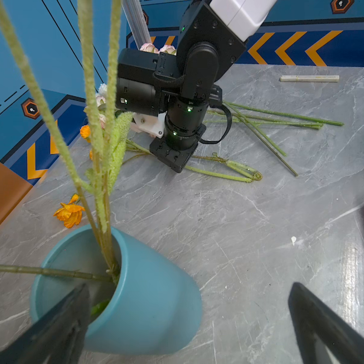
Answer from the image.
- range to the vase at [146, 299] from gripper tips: 71 millimetres.
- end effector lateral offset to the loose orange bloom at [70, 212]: 233 millimetres left.
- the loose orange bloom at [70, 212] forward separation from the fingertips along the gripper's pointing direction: 275 millimetres.
